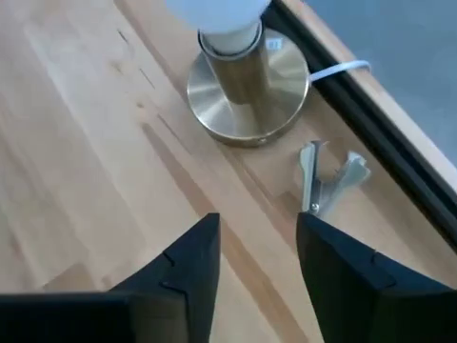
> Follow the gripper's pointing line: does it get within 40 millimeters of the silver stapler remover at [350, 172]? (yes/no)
no
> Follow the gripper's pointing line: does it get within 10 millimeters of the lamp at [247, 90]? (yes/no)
no
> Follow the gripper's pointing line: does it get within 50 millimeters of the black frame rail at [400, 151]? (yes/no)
no
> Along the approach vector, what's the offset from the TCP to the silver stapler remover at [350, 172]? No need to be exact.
Still 11 centimeters.
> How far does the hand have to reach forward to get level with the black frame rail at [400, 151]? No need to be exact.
Around 12 centimeters to go.
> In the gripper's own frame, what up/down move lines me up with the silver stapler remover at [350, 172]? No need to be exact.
Move 2 centimeters down.
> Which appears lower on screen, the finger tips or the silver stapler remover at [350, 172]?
The finger tips are lower in the image.
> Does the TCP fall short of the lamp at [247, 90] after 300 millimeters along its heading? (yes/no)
no
